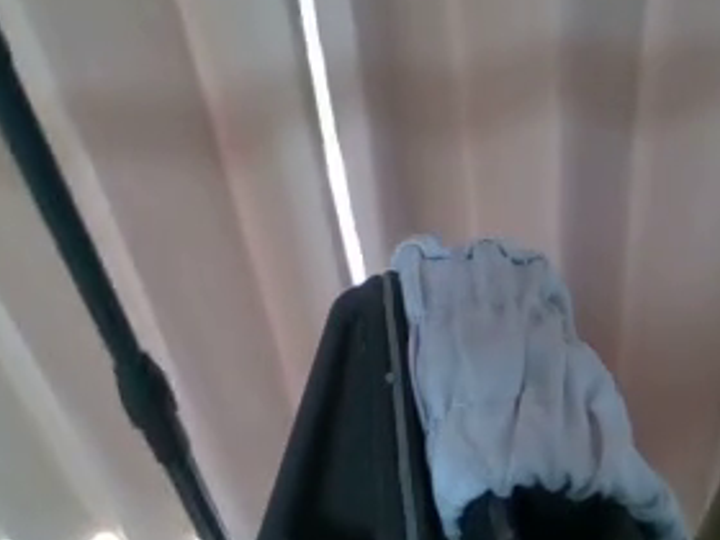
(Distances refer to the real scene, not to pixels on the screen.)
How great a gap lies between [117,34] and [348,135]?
21.3cm

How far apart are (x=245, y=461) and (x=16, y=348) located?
1.058 ft

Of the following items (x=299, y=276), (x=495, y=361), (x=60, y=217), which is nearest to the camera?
(x=495, y=361)

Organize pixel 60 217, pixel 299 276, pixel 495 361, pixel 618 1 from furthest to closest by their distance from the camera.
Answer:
pixel 299 276, pixel 618 1, pixel 60 217, pixel 495 361

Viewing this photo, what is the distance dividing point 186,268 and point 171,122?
17.2cm

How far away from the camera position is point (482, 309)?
0.125 meters

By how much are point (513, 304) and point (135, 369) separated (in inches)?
18.38

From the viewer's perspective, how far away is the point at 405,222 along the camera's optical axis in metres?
0.829

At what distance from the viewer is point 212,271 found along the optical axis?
0.881 metres

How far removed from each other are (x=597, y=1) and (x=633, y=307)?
0.330 metres

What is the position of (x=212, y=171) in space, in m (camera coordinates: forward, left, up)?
(0.802, 0.140, 0.092)

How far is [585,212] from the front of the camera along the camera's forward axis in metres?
0.801

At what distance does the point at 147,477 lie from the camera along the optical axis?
3.789 feet

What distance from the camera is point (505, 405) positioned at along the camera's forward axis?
0.106m

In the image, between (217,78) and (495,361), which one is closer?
(495,361)

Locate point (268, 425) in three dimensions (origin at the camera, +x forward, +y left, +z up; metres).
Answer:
(1.068, 0.117, -0.201)

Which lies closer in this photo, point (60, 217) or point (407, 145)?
point (60, 217)

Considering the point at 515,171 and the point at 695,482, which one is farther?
the point at 695,482

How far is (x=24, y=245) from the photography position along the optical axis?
881mm

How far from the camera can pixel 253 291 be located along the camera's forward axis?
35.88 inches

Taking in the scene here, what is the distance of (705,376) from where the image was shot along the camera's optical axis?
93.7 centimetres

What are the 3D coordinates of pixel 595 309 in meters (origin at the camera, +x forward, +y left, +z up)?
(0.880, -0.246, -0.043)

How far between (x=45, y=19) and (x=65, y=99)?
73mm
